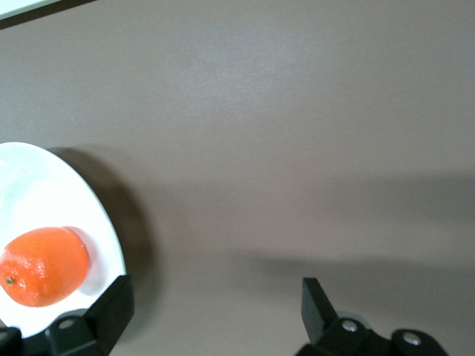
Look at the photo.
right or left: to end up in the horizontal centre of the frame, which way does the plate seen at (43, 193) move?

right

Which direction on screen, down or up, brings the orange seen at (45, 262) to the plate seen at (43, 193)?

up

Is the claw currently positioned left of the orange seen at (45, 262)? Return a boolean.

false

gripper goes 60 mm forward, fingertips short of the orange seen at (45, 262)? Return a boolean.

true

